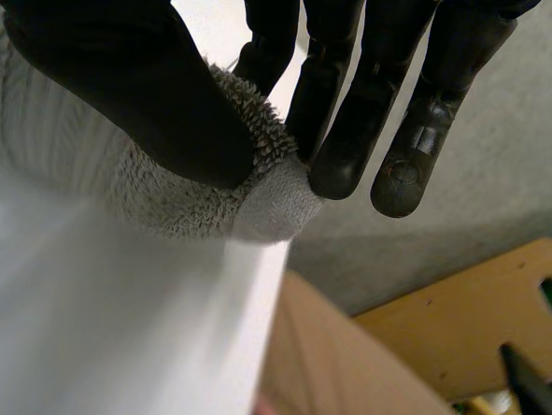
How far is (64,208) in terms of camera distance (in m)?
0.18

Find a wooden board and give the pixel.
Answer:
(470, 322)

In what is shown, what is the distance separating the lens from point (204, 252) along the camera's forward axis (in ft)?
0.76

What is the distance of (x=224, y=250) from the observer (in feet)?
0.81

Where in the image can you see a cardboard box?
(339, 379)

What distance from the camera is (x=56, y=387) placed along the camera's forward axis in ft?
0.49

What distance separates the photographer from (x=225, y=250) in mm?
247
